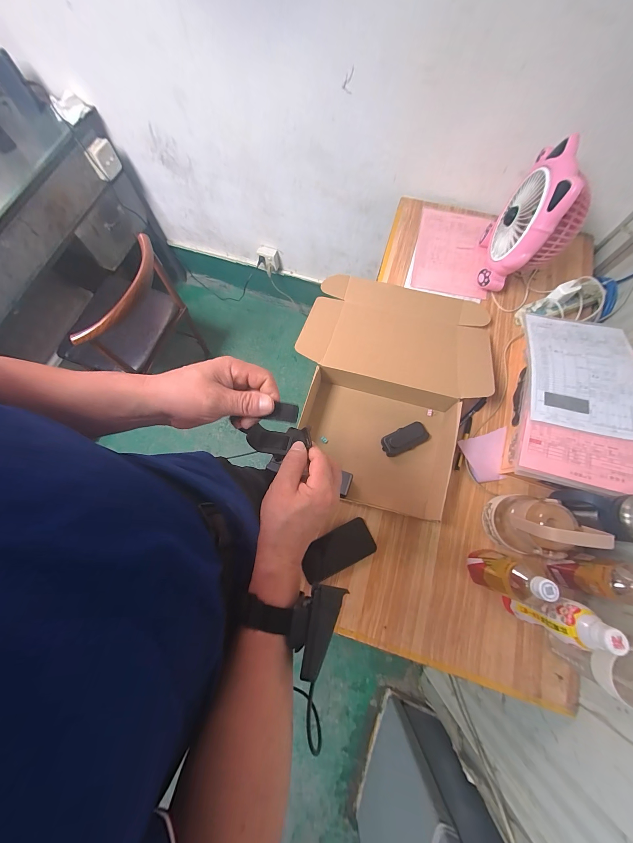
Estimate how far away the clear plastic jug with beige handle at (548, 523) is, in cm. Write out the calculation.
Edge pixels: (481, 519), (614, 538)
Real span parallel to the image plane ≈ 25.0 cm
Apparent span = √((614 − 481)² + (538 − 519)²) = 134 px
Focal length ≈ 290 px
Depth = focal length × real span / apparent span = 290 × 25.0 / 134 = 54.1 cm
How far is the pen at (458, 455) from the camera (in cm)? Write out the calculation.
Edge pixels: (467, 418), (457, 470)
Real span parallel to the image plane ≈ 12.6 cm
Apparent span = √((467 − 457)² + (470 − 418)²) = 53 px
Depth = focal length × real span / apparent span = 290 × 12.6 / 53 = 68.9 cm
